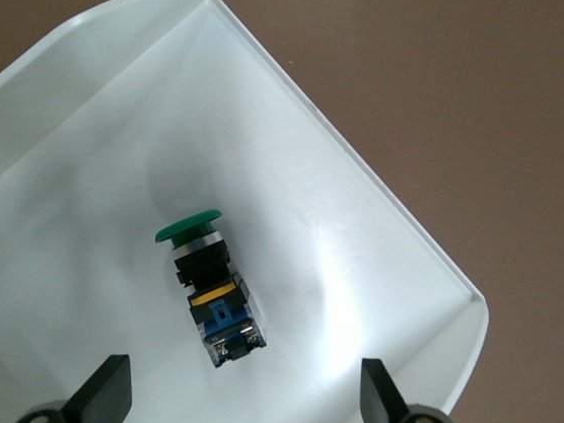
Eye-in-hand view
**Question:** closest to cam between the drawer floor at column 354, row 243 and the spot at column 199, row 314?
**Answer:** Pretty sure it's the spot at column 199, row 314.

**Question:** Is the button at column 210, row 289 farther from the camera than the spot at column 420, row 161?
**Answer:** no

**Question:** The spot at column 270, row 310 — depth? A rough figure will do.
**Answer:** Roughly 239 mm.

